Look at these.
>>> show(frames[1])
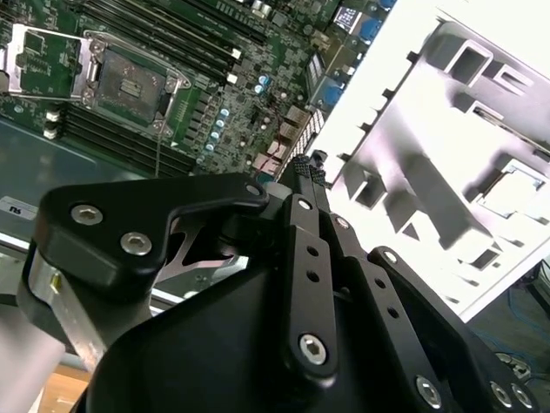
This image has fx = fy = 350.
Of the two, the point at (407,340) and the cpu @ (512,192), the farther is the cpu @ (512,192).
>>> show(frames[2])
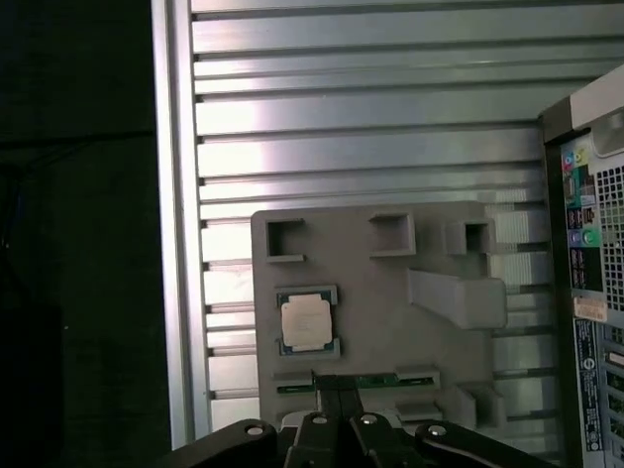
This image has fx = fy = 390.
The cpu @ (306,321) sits thirty-four centimetres from the camera.
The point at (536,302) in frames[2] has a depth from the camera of thirty-seven centimetres.
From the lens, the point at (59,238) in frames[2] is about one hundred nineteen centimetres away.
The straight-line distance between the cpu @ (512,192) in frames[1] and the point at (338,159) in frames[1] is twenty centimetres.
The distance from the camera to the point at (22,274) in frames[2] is one hundred eighteen centimetres.
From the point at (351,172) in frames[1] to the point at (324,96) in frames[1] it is eighteen centimetres.
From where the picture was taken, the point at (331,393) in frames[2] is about fourteen centimetres away.
